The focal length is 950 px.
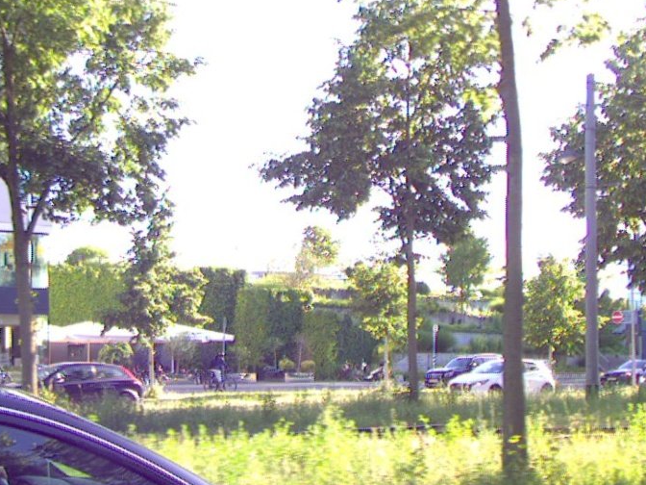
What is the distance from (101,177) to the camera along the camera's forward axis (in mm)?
17923

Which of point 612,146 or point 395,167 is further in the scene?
point 612,146

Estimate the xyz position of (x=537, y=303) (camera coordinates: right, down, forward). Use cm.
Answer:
(927, 265, 4358)

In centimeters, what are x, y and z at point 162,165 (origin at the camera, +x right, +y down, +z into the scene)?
(-321, -149, 1886)

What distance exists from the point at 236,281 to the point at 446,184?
129 ft

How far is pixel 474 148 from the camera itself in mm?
23300

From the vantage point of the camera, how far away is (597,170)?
98.3ft

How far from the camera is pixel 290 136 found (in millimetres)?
20670

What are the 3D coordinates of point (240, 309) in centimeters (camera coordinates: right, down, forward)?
(-526, 405, 6000)

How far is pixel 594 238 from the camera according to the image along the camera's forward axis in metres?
29.6

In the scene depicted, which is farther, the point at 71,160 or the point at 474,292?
the point at 474,292

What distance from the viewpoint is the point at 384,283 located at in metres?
38.4

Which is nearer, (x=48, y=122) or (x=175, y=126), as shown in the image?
(x=48, y=122)

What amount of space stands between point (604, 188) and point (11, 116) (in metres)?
18.7

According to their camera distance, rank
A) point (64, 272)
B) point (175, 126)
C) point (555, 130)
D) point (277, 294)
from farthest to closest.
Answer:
point (277, 294) > point (64, 272) > point (555, 130) > point (175, 126)

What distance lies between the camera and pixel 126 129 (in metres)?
17.8

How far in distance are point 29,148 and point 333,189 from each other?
6428 millimetres

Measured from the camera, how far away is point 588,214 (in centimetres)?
2768

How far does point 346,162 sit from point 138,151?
6.01 meters

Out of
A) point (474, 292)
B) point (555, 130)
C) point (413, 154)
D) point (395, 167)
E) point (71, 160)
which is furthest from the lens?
point (474, 292)

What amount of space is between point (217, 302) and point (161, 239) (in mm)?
29466

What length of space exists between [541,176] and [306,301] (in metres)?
31.5

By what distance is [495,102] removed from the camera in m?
8.27
